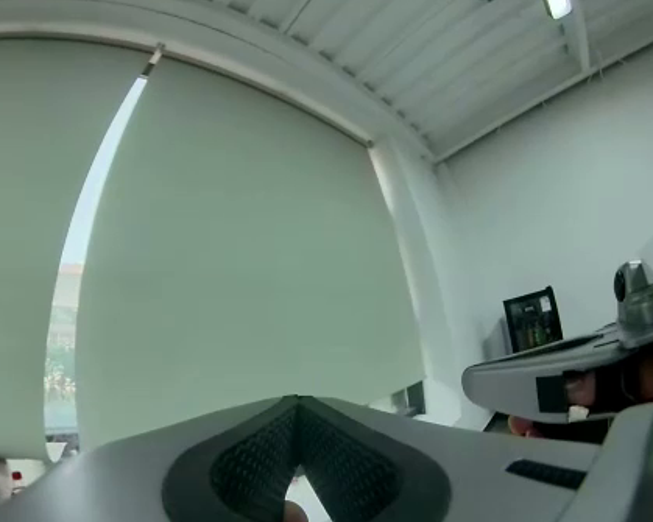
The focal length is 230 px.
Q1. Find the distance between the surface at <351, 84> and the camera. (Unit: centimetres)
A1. approximately 152.0 centimetres

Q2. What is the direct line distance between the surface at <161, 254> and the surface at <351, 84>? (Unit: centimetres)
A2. approximately 169.2 centimetres

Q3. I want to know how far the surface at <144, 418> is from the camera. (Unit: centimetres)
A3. approximately 43.9 centimetres

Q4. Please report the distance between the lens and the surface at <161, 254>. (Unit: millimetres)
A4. approximately 627 millimetres

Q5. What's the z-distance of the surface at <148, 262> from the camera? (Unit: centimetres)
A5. approximately 59.3 centimetres

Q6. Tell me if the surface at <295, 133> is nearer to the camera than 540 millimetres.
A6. nope

